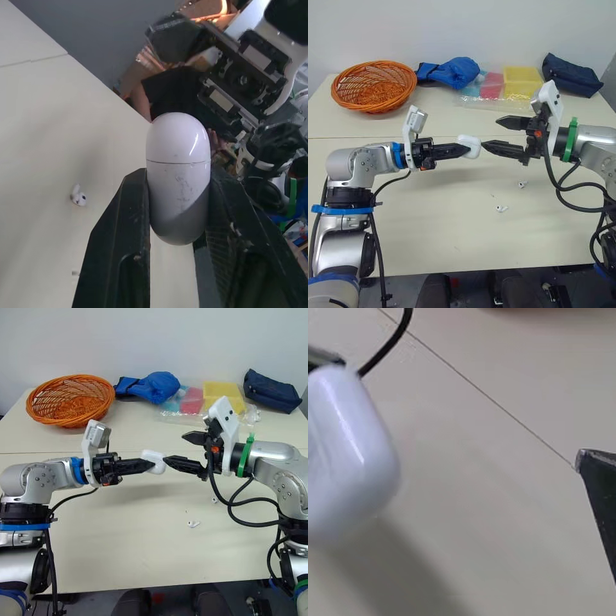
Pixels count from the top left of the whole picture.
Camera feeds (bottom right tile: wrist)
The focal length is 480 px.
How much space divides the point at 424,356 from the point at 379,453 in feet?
1.120

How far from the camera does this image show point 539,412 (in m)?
0.404

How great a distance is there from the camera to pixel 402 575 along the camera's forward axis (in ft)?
0.921

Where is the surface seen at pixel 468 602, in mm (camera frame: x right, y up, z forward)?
(3, -78, 274)

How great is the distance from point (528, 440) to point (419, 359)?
0.470ft

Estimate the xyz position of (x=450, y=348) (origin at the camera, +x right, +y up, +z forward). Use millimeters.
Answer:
(-12, 113, 467)

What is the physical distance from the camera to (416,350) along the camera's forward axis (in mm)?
461

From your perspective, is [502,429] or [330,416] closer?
[330,416]

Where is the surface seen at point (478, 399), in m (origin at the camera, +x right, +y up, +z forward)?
(0.013, 0.054, 0.412)

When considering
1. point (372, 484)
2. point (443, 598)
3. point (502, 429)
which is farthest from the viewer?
point (502, 429)

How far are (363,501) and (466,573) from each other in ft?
0.561

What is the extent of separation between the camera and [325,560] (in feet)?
0.927

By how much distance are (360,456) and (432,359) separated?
0.339 metres

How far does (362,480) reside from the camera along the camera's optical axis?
125 millimetres

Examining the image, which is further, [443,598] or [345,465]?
[443,598]

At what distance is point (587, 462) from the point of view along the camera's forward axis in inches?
4.14

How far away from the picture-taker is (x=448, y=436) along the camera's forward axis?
0.375 meters

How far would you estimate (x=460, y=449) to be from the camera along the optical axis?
0.367 m

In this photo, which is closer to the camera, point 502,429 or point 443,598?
point 443,598

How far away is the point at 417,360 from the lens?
0.449 meters

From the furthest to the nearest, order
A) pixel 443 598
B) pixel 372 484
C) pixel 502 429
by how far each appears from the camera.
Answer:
pixel 502 429, pixel 443 598, pixel 372 484

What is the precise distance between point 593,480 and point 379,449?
2.25 inches
